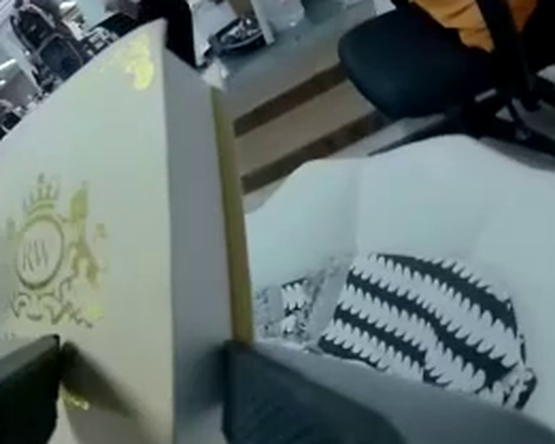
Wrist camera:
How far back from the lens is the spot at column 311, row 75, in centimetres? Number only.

152.5

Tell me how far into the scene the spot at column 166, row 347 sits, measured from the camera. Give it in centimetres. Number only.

7.4

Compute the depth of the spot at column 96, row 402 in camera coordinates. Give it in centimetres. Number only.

8.0

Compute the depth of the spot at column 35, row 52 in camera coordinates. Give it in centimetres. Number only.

210.2

